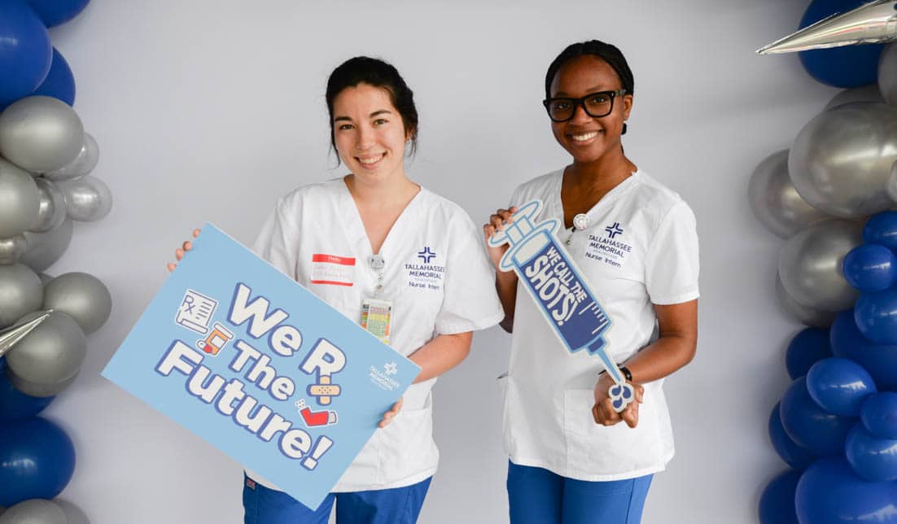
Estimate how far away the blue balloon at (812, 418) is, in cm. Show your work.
Edge pixels: (781, 398), (843, 449)
Physical size ≈ 22.6 cm
Size in pixels = √((843 - 781)² + (449 - 398)²) = 80 px
Focal length ≈ 790 px
Depth = focal length · physical size / size in pixels = 790 · 22.6 / 80 = 223.2 cm
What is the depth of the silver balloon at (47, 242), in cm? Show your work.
Edge pixels: (21, 261), (72, 222)
Physical size ≈ 19.6 cm
Size in pixels = √((72 - 21)² + (261 - 222)²) = 64 px
Depth = focal length · physical size / size in pixels = 790 · 19.6 / 64 = 241.9 cm
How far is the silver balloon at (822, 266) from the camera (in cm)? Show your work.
Edge pixels: (825, 220), (825, 312)
Physical size ≈ 25.6 cm
Size in pixels = 312 - 220 = 92 px
Depth = focal length · physical size / size in pixels = 790 · 25.6 / 92 = 219.8 cm
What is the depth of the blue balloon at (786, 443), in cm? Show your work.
Edge pixels: (769, 414), (804, 469)
Physical size ≈ 20.3 cm
Size in pixels = √((804 - 769)² + (469 - 414)²) = 65 px
Depth = focal length · physical size / size in pixels = 790 · 20.3 / 65 = 246.7 cm
